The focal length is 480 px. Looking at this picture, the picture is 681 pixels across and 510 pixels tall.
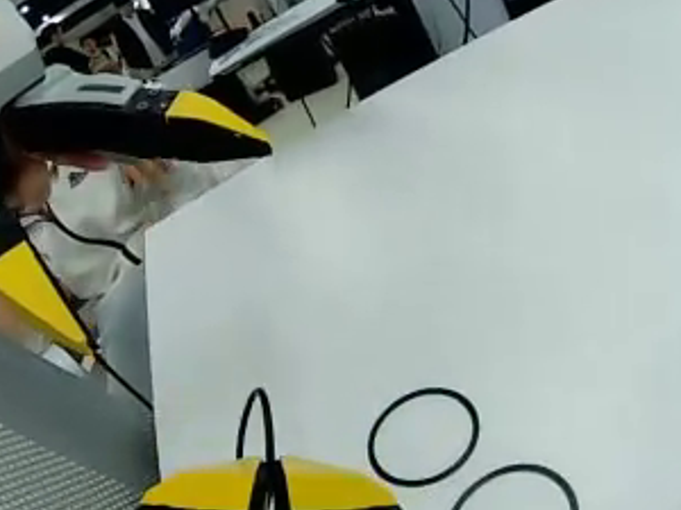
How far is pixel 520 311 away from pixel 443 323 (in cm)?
3.6

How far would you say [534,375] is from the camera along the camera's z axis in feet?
0.57

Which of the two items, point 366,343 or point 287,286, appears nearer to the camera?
point 366,343

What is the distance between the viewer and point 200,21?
3.20m

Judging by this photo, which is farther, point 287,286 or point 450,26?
point 450,26

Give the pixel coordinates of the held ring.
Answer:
[255,427]

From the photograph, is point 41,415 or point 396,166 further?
point 396,166

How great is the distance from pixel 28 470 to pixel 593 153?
1.179 ft

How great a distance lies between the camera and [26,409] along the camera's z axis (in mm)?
194

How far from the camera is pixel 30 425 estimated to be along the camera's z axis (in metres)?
0.19

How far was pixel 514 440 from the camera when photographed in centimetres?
15.5

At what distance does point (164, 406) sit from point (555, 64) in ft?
1.42

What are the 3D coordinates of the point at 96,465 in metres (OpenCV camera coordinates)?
(-0.121, 0.112, 0.208)

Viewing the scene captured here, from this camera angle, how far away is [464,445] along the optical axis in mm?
163

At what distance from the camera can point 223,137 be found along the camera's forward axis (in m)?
0.19

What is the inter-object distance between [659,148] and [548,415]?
0.618ft

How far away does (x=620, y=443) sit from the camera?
0.439 ft

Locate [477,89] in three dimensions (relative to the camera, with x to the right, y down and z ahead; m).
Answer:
(0.135, -0.154, 0.427)
